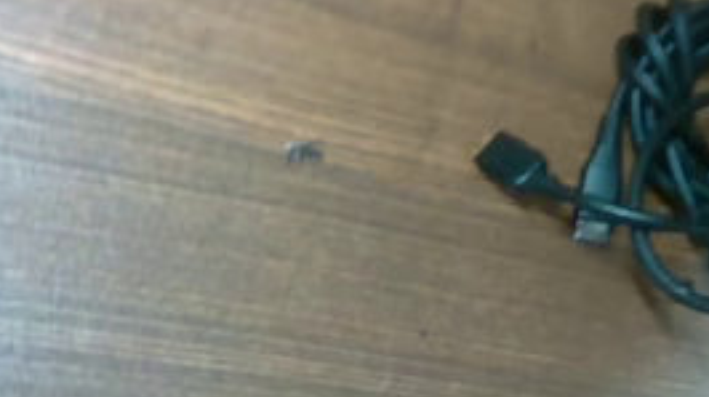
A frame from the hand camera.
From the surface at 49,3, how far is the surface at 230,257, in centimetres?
9.0 cm.

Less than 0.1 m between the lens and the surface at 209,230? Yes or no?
No.

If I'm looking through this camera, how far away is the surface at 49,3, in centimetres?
28.0 cm.

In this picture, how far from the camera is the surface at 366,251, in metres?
0.281 m.

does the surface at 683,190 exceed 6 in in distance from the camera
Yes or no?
Yes.

